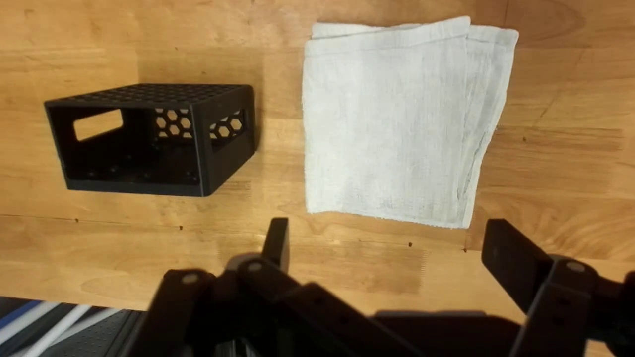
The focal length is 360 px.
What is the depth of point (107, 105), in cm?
28.8
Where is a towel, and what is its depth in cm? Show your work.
Pixel: (387, 123)
Edge pixels: (392, 219), (413, 24)
Size in the image = sqrt((413 - 392)**2 + (219 - 24)**2) = 196 px
True size ~ 21.3 cm
Depth = focal length * true size / size in the image = 360 * 21.3 / 196 = 39.1 cm
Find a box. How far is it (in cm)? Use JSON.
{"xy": [149, 143], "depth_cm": 42.3}
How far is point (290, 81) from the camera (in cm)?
39.6
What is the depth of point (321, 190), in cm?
42.5
